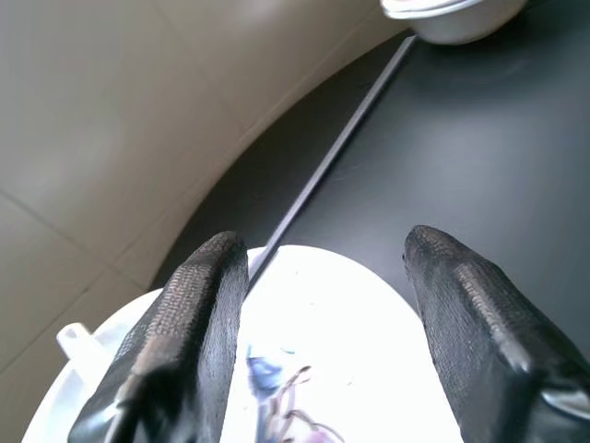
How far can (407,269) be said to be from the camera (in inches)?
4.22

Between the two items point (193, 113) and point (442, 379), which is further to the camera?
point (193, 113)

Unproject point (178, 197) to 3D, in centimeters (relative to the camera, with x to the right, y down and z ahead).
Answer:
(-12.4, -2.1, 39.6)

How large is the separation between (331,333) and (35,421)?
0.558ft

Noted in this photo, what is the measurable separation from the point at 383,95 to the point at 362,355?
0.259 metres

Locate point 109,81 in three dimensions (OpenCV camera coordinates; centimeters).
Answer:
(-16.3, -11.8, 32.6)

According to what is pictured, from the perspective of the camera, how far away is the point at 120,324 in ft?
0.741

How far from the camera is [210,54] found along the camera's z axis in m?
0.369

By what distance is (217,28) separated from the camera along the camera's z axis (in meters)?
0.364

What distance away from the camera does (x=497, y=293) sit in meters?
0.068

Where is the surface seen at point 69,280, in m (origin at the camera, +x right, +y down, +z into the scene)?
(-0.219, 0.062, 0.361)

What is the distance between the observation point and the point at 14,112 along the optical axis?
0.968 ft

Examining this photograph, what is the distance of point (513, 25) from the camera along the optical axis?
12.48 inches

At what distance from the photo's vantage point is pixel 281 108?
1.424 feet

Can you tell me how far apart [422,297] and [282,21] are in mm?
385

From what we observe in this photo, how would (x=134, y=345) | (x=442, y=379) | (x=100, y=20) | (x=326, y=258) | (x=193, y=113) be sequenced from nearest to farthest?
(x=134, y=345)
(x=442, y=379)
(x=326, y=258)
(x=100, y=20)
(x=193, y=113)

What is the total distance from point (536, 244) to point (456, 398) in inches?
5.68

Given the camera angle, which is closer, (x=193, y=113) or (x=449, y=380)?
(x=449, y=380)

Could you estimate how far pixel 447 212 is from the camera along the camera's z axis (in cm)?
22.7

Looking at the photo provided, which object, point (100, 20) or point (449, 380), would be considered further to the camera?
point (100, 20)

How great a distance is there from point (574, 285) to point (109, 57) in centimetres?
36.5

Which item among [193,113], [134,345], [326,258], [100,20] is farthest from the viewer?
[193,113]

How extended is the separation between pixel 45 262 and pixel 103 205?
73mm
